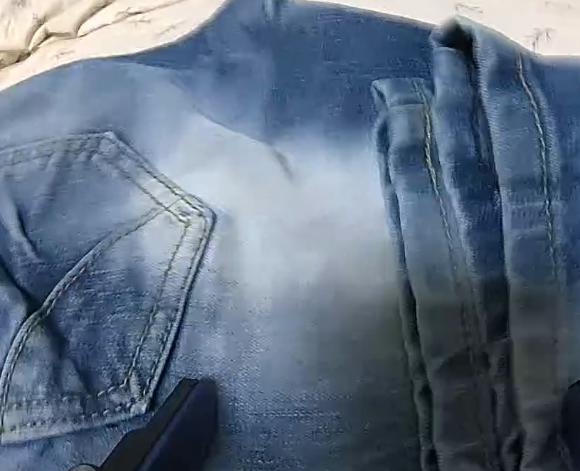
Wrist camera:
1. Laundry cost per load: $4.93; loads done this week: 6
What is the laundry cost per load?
The laundry cost per load is $4.93.
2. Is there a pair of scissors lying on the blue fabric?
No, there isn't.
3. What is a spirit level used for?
A spirit level is used to check whether a surface is perfectly horizontal or vertical.
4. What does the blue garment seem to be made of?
Denim fabric
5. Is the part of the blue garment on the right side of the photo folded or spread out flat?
It is folded over into layers.
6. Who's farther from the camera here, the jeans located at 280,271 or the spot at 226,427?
The jeans located at 280,271.
